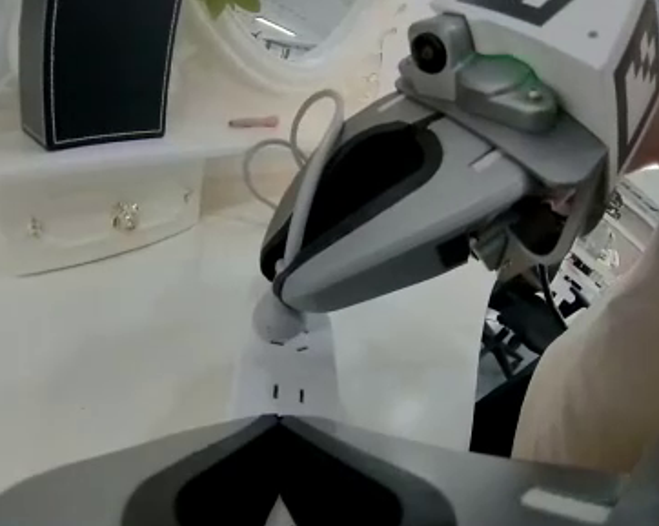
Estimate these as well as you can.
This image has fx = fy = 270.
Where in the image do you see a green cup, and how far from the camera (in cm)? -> There isn't a green cup in this view.
How far back from the lens is the spot at (392,190) in cm? -> Depth: 11 cm.
